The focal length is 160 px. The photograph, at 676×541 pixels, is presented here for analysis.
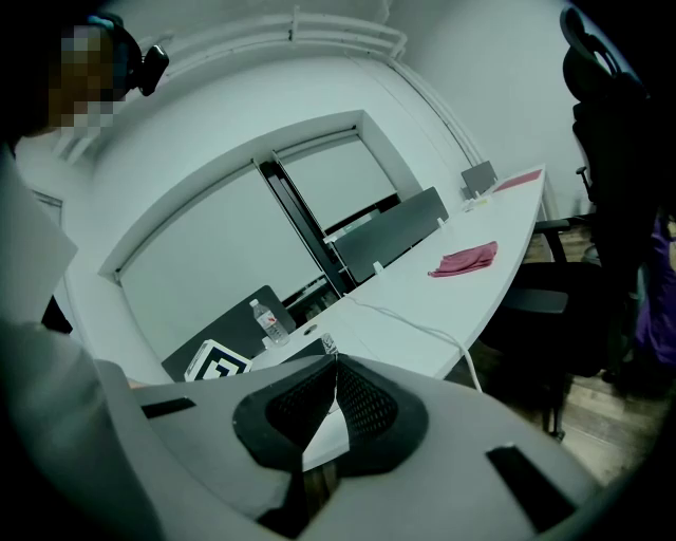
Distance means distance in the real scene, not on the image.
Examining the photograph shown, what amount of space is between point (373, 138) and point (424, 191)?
2.025ft

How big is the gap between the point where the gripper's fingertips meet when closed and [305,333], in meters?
0.562

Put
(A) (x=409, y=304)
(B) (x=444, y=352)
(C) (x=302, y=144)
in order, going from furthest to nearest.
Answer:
(C) (x=302, y=144), (A) (x=409, y=304), (B) (x=444, y=352)

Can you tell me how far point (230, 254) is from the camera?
0.791 meters

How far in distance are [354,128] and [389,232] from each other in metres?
1.042

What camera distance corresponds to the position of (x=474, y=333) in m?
0.209

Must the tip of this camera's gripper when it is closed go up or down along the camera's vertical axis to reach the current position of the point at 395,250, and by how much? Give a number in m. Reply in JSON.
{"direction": "up", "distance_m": 0.176}

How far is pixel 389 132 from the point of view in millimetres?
937

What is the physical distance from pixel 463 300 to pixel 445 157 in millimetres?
1571

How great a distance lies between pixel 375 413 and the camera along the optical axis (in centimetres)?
5.8

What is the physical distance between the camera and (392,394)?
0.053 m

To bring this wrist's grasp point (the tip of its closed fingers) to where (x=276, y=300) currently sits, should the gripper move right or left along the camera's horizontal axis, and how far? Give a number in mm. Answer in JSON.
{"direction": "left", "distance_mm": 267}

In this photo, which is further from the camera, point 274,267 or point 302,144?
point 302,144

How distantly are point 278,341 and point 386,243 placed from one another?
27.48 inches

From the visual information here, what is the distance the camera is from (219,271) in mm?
771

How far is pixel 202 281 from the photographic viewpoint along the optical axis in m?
0.741

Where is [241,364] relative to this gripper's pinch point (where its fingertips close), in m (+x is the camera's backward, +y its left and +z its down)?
(-0.073, 0.123, 0.069)

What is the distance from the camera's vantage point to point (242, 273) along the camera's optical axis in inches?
31.78

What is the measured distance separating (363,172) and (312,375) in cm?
132.4

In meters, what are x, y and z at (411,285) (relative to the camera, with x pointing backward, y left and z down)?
(-0.487, -0.238, 0.039)

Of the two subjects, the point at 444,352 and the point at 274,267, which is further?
the point at 274,267

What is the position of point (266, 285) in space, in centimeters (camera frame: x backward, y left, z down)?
(-67.8, 31.7, 5.4)

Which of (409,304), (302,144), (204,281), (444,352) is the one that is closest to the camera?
(444,352)

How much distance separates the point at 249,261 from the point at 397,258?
815 mm

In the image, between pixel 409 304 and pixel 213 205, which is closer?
pixel 409 304

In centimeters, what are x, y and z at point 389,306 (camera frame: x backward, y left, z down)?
(-45.4, -15.2, 9.8)

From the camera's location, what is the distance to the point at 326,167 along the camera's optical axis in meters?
1.015
